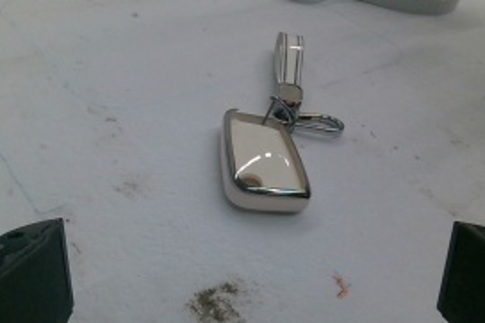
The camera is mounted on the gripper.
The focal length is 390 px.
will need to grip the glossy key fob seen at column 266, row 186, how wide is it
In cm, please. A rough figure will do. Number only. 4
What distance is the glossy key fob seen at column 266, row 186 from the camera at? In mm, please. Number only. 182
